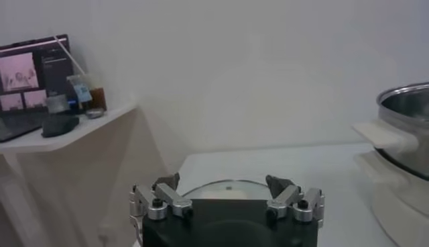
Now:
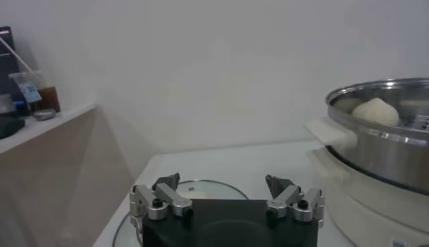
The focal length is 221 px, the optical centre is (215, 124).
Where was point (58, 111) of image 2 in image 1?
[105, 110]
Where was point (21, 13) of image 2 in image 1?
[77, 22]
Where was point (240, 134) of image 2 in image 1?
[277, 136]
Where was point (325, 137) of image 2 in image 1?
[379, 140]
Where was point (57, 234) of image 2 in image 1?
[98, 224]
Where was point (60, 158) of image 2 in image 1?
[104, 154]
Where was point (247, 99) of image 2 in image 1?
[284, 100]
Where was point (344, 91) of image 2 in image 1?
[397, 91]
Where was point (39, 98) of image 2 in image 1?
[90, 98]
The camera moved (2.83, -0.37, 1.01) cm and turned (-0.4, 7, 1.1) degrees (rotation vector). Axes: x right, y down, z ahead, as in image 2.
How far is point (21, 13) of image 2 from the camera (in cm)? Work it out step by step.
In image 1: (77, 22)
Lens distortion: small
With the camera's turn undone = (77, 22) rotated by (0.4, -7, -1.1) degrees = (33, 14)
Parallax in x = 33 - 21 = 12 px
Pixels from centre = 33 - 215 = -182 px
Depth = (focal length * move right - pixels from centre * move ahead) / parallax = (221 * 2.83 - (-182) * 1.01) / 12 = (625.43 - (-183.82)) / 12 = 809.25 / 12 = 67.4 cm
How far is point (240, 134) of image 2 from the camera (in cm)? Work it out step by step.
In image 1: (277, 136)
Lens distortion: small
With the camera's turn undone = (277, 136) rotated by (0.4, -7, -1.1) degrees = (249, 133)
Parallax in x = 249 - 240 = 9 px, too small to triangulate
Depth ≈ 73.6 cm
